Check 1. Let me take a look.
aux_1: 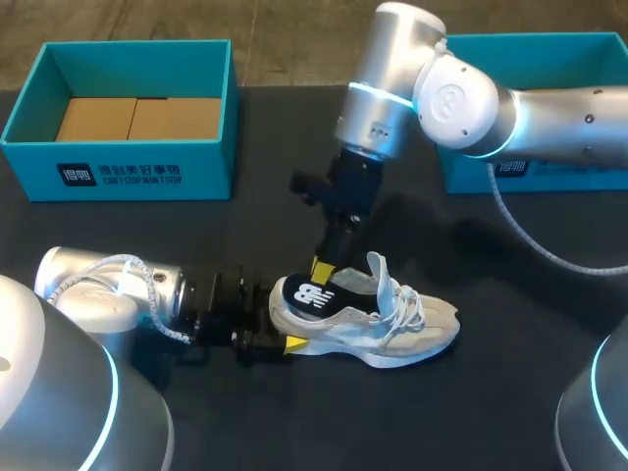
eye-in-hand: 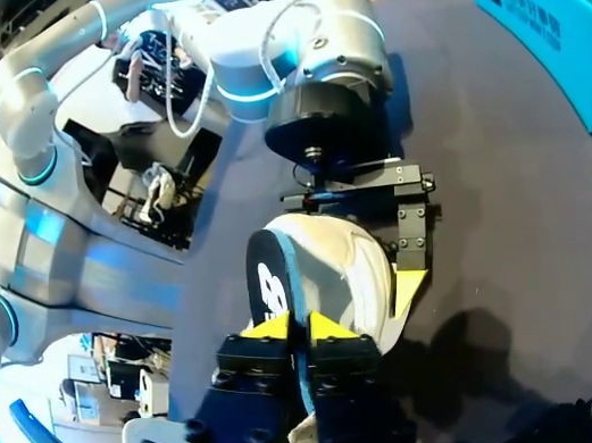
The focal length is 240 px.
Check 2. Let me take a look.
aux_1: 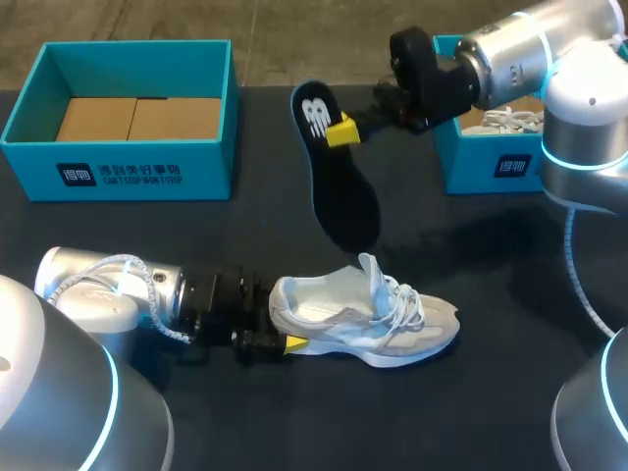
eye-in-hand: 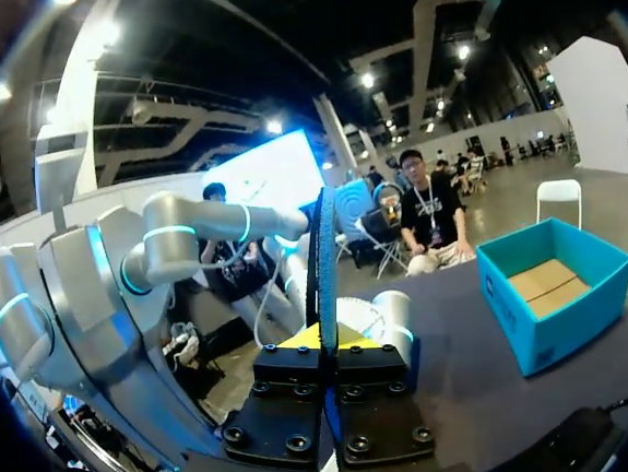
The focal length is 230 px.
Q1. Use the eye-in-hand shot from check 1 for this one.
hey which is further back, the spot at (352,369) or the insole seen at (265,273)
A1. The insole seen at (265,273)

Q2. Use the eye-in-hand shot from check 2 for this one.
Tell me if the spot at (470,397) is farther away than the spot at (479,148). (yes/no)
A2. No

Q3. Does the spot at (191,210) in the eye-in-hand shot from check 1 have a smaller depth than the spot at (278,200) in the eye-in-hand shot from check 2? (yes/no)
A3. No

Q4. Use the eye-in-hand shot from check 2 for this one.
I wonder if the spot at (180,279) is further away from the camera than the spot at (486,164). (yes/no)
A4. No

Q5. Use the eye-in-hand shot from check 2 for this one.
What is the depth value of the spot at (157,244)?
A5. Approximately 0.379 m

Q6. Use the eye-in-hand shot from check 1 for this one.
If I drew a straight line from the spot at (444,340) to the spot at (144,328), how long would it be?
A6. Approximately 0.817 m

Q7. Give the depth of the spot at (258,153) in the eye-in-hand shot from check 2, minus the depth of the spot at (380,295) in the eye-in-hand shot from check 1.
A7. 1.715 m

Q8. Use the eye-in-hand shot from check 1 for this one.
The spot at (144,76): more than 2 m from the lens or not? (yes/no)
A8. No

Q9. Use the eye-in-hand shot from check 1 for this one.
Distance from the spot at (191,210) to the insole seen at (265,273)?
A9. Approximately 2.344 m

